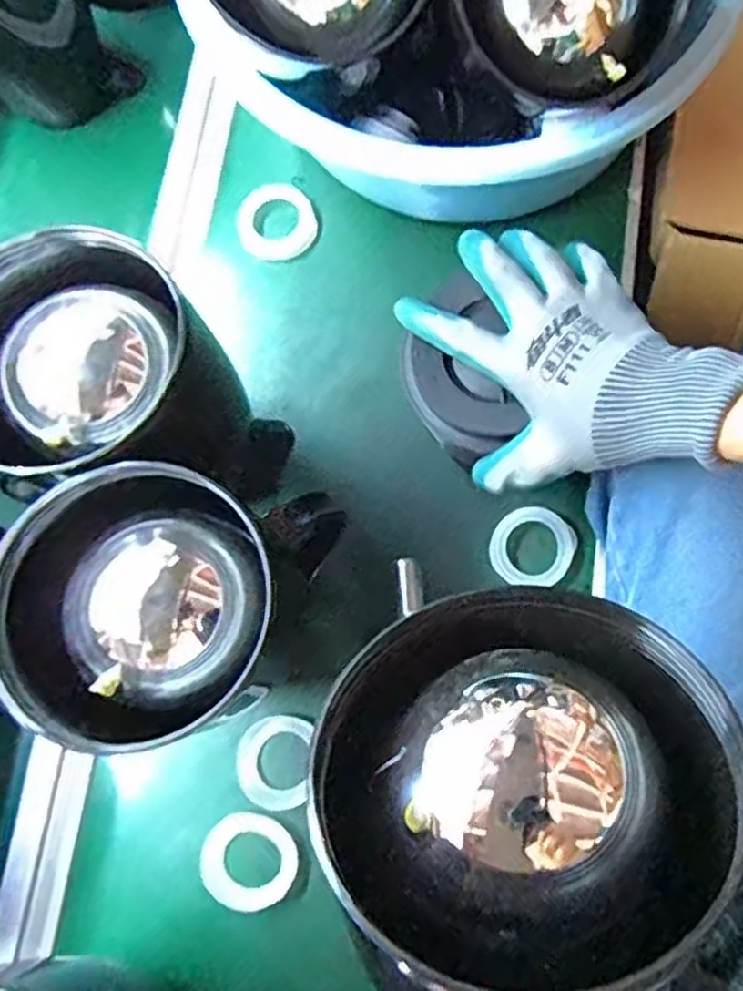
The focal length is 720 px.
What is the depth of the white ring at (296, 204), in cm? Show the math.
Edge pixels: (235, 222), (319, 223)
Actual size ≈ 6.6 cm
Size in the image = √((319 − 235)² + (223 − 222)²) = 84 px
Distance = focal length × actual size / size in the image = 720 × 6.6 / 84 = 56.6 cm
